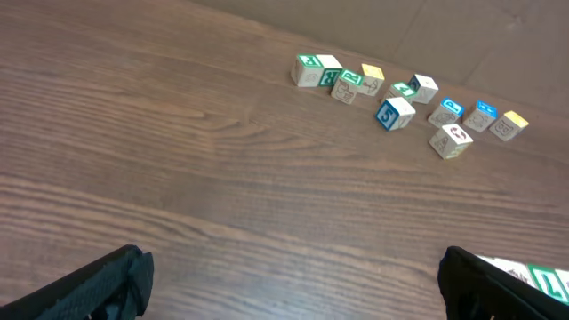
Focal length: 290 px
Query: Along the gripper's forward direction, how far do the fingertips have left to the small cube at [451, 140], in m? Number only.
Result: 0.255
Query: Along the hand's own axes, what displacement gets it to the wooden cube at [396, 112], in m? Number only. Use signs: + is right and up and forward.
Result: [+0.136, -0.030, +0.275]
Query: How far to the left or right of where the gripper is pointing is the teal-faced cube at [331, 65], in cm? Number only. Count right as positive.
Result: +6.1
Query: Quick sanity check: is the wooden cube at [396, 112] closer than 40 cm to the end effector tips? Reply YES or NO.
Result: YES
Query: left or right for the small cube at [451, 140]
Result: right
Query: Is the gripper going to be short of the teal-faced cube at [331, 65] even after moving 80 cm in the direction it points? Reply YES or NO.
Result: NO
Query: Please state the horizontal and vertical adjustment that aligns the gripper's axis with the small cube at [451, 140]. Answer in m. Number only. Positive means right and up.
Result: [+0.202, -0.059]
